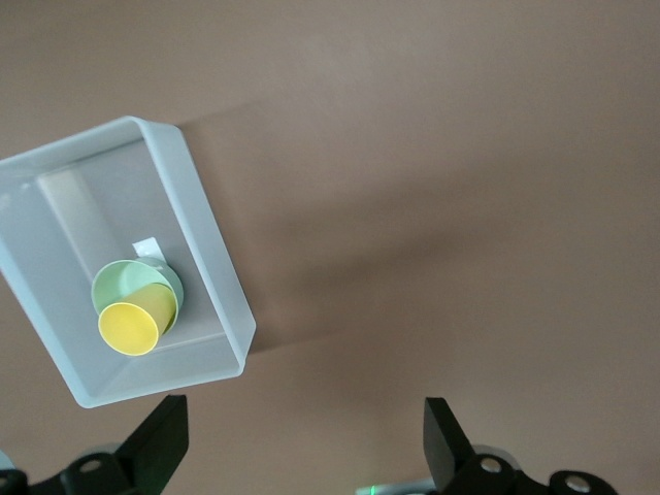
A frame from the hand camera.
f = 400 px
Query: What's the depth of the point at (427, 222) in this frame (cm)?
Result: 51.5
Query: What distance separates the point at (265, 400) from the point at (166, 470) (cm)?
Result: 50.6
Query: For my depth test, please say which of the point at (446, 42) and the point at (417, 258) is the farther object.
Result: point at (417, 258)
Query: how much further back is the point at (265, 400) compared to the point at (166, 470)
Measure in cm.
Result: 47.9
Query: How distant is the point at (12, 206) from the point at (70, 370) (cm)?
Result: 21.3
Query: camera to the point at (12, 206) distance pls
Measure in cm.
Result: 48.1
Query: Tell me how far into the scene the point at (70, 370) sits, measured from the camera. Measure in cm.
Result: 49.7
